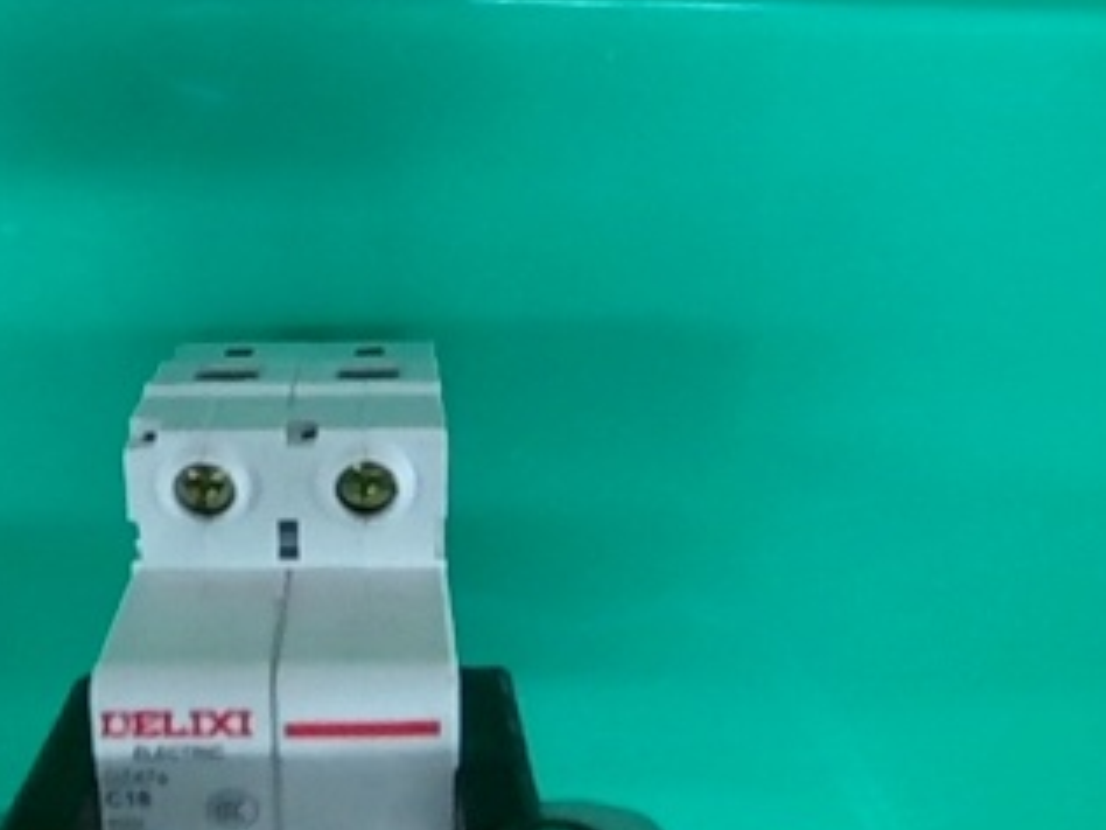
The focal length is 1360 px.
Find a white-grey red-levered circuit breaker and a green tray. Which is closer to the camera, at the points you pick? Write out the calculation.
White-grey red-levered circuit breaker: at (274, 684), depth ≈ 13.7 cm
Green tray: at (936, 243), depth ≈ 19.6 cm
Comparison: 13.7 < 19.6
Closer to the camera: white-grey red-levered circuit breaker
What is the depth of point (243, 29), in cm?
19.0
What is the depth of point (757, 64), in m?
0.190
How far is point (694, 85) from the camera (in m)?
0.191
